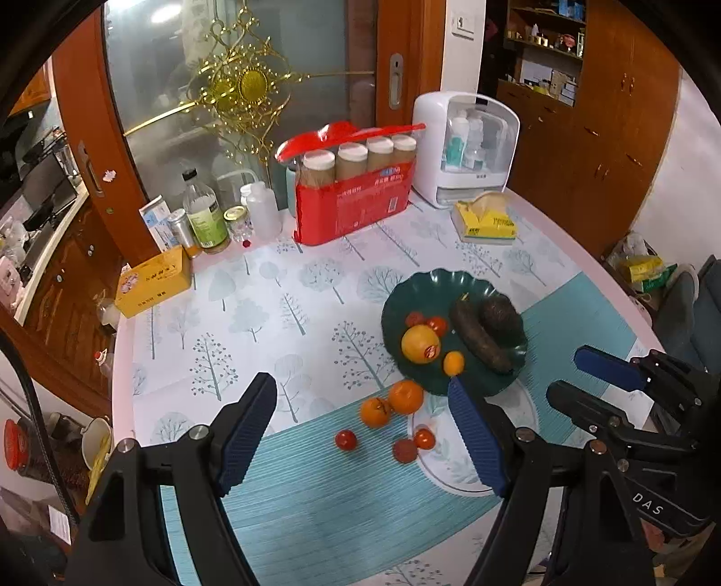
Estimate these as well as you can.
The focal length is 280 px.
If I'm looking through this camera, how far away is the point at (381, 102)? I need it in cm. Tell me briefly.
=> The point at (381, 102) sits about 56.7 cm away.
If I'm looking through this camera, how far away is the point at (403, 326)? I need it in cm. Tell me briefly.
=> The point at (403, 326) sits about 43.0 cm away.
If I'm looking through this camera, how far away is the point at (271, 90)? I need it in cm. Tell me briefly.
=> The point at (271, 90) sits about 44.5 cm away.
